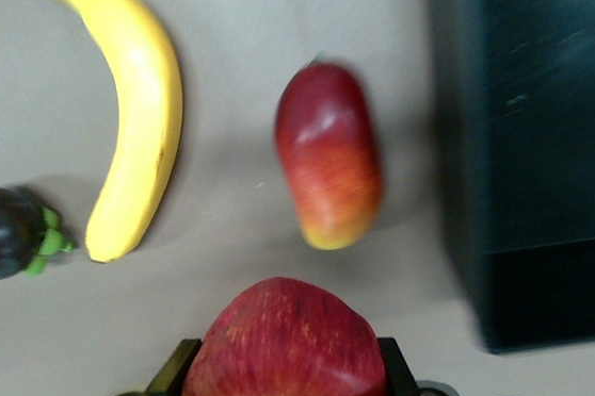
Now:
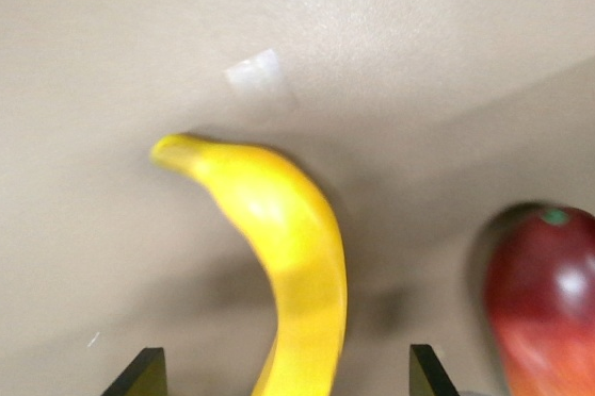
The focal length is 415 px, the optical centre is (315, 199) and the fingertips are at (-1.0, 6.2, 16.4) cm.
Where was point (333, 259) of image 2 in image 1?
[163, 80]
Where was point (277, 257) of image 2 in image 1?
[122, 72]
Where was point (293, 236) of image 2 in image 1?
[133, 55]
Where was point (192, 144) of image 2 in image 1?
out of view
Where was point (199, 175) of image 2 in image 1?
out of view
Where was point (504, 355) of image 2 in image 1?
[289, 177]
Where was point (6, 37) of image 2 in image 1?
out of view
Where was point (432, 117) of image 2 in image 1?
out of view
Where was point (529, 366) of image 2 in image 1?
[300, 179]
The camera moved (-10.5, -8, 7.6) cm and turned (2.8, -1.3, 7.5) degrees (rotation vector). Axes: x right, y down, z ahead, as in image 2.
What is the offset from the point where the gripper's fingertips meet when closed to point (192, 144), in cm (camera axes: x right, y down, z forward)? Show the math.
Same point in image 1: out of view, so can't triangulate
Depth by eye: about 18.0 cm
Right of the camera = (x - centre x) * depth / focal length = (192 - 315) * 18.0 / 415 = -5.3 cm
Down from the camera = (y - centre y) * depth / focal length = (144 - 199) * 18.0 / 415 = -2.4 cm
From the fingertips = (right, down, depth) - fingertips = (-5.3, -2.4, 18.0) - (-1.0, 6.2, 16.4) = (-4.3, -8.6, 1.6) cm
Between the fingers? no
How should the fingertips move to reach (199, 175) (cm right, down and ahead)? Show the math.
Same point in image 1: out of view, so can't triangulate
Depth by eye: about 17.4 cm
Right of the camera = (x - centre x) * depth / focal length = (199 - 315) * 17.4 / 415 = -4.9 cm
Down from the camera = (y - centre y) * depth / focal length = (175 - 199) * 17.4 / 415 = -1.0 cm
From the fingertips = (right, down, depth) - fingertips = (-4.9, -1.0, 17.4) - (-1.0, 6.2, 16.4) = (-3.9, -7.2, 1.0) cm
Between the fingers? no
